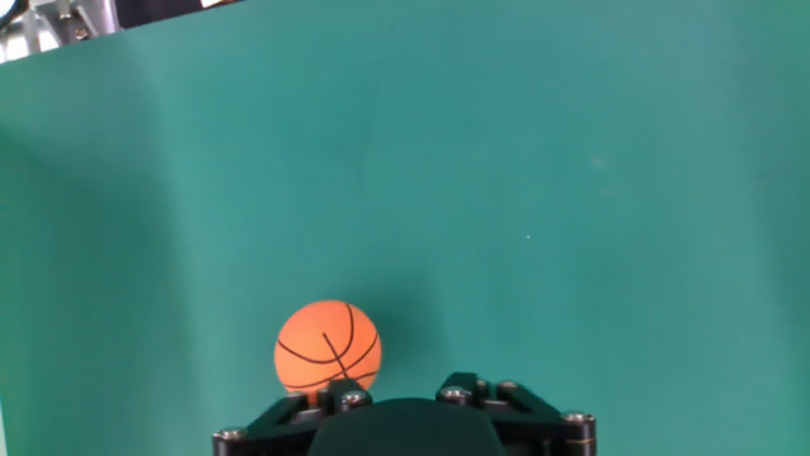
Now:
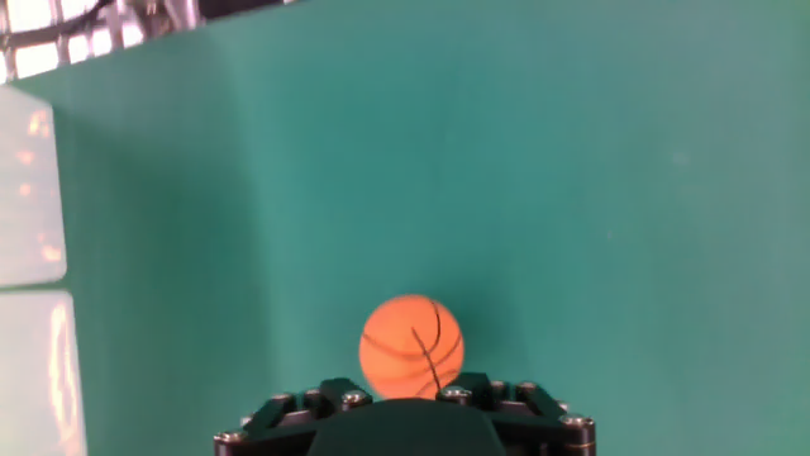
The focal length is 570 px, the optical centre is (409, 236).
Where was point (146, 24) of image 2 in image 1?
[61, 32]
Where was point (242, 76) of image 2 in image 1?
[152, 79]
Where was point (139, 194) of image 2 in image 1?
[55, 195]
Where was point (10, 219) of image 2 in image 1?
out of view
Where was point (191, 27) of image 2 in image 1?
[108, 34]
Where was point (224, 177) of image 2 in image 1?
[137, 177]
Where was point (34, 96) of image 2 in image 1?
out of view
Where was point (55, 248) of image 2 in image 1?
out of view
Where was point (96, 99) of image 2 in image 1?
[14, 105]
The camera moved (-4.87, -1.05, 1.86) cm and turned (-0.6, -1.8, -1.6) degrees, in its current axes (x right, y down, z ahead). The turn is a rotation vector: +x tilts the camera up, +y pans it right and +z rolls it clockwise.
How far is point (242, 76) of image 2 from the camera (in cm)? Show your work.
In image 1: (152, 79)
Lens distortion: small
With the camera's turn undone = (152, 79) rotated by (0.6, 1.8, 1.6) degrees = (177, 68)
Parallax in x = 177 - 242 = -65 px
Pixels from centre = 177 - 409 = -232 px
Depth = (focal length * move right - pixels from centre * move ahead) / parallax = (570 * (-4.87) - (-232) * 1.86) / (-65) = (-2775.9 - (-431.52)) / (-65) = -2344.38 / (-65) = 36.1 cm
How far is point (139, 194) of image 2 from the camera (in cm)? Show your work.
In image 1: (55, 195)
Lens distortion: small
With the camera's turn undone = (55, 195) rotated by (0.6, 1.8, 1.6) degrees = (80, 180)
Parallax in x = 80 - 139 = -59 px
Pixels from centre = 80 - 409 = -329 px
Depth = (focal length * move right - pixels from centre * move ahead) / parallax = (570 * (-4.87) - (-329) * 1.86) / (-59) = (-2775.9 - (-611.94)) / (-59) = -2163.96 / (-59) = 36.7 cm
